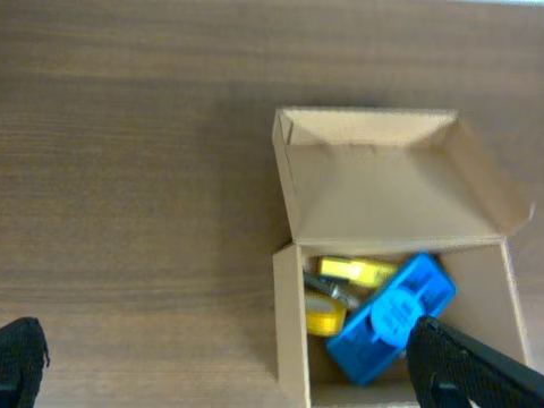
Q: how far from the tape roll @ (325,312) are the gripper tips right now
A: 28.6 centimetres away.
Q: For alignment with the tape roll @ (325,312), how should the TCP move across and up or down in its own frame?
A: The gripper should go 9.3 centimetres to the right and 17.8 centimetres down.
